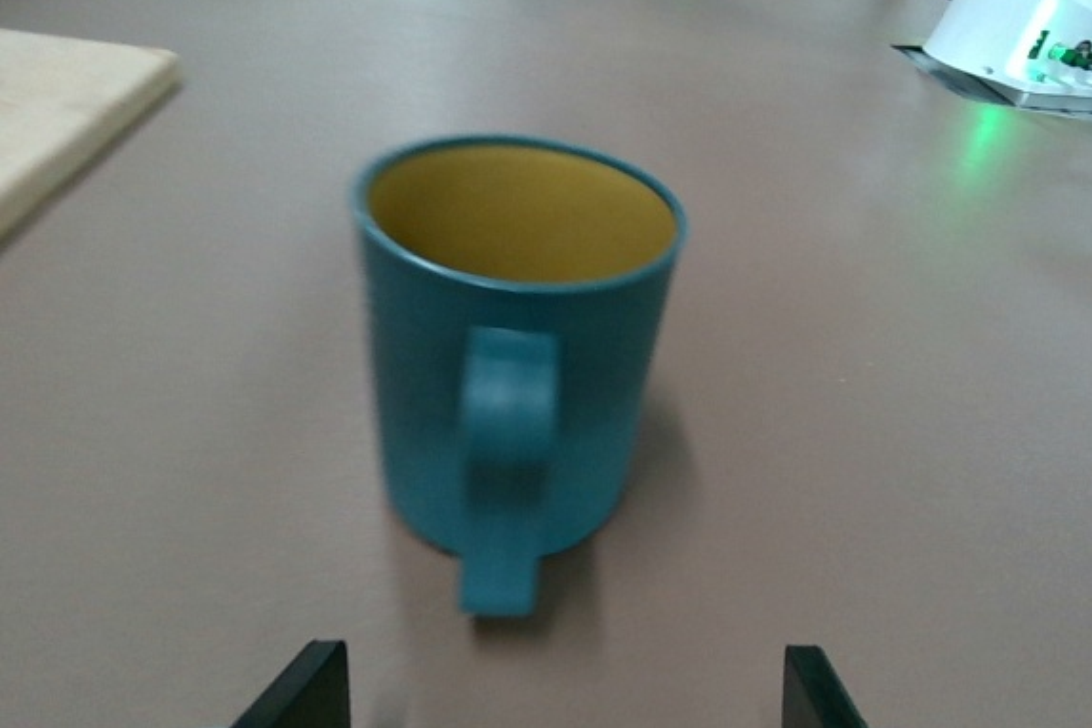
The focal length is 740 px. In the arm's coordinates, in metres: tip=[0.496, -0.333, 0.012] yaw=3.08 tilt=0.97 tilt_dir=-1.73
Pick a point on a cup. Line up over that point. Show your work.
Cup: pixel (517, 351)
Where the gripper would land: (561, 703)
Offset right in the picture ≈ -0.017 m
Offset up in the picture ≈ 0.034 m
Picture right, in the arm's axes = (cos(yaw), sin(yaw)) = (cos(3.08), sin(3.08)) = (-0.998, 0.062)
Picture up, in the arm's axes = (-sin(yaw), cos(yaw)) = (-0.062, -0.998)
Move = offset right × picture right + offset up × picture up = -0.017 × (-0.998, 0.062) + 0.034 × (-0.062, -0.998) = (0.015, -0.035) m
Target = tip + move = (0.496, -0.333) + (0.015, -0.035) = (0.511, -0.368) m
Distance to move = √(0.015² + (-0.035)²) = 0.038 m
Lined up to begin with (within 0.02 m)? 0.038 ≥ 0.02, so no
